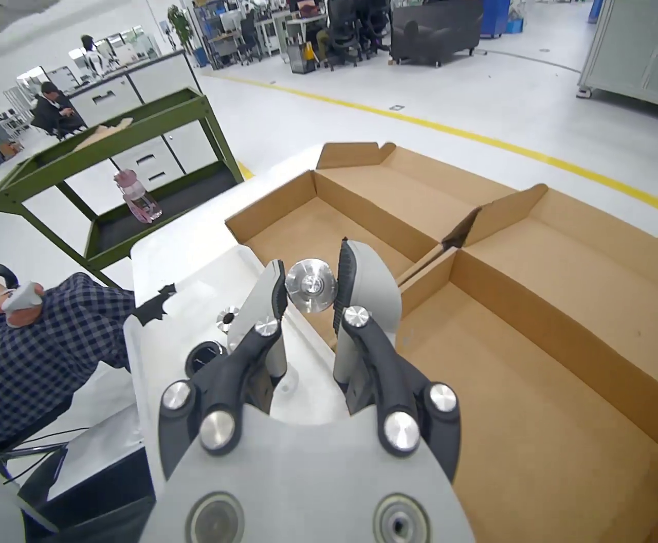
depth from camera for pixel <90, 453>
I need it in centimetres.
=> 52.0 cm.
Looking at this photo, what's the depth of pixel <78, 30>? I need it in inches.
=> 150.6 in.
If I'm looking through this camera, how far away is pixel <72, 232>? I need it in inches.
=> 77.7 in.
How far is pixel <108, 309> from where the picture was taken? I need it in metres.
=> 0.526 m.
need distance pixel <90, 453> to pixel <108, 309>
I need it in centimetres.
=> 35.3 cm.
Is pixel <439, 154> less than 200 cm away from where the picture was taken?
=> Yes.
